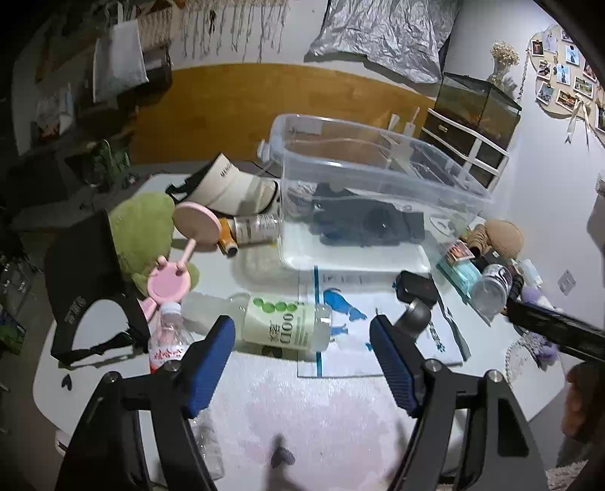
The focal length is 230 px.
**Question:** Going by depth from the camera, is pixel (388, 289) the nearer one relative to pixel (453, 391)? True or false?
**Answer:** false

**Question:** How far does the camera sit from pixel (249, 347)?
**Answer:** approx. 29 cm

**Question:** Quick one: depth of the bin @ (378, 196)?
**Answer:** approx. 28 cm

